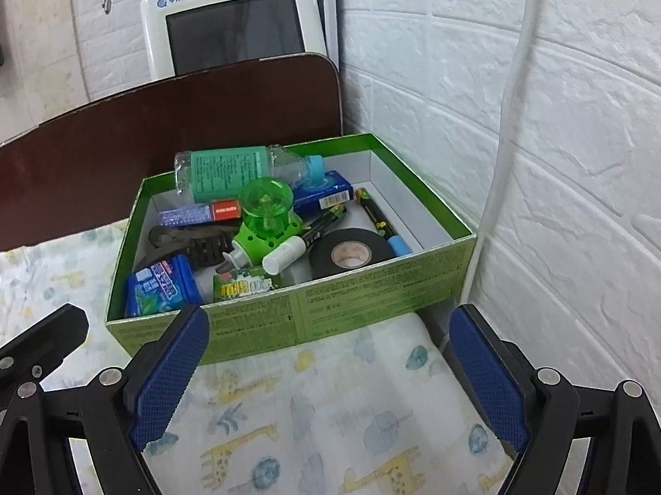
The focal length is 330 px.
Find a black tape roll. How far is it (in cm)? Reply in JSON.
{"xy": [343, 250], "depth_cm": 29.0}
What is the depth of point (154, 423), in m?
0.061
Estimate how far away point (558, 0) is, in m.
0.117
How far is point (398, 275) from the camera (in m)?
0.222
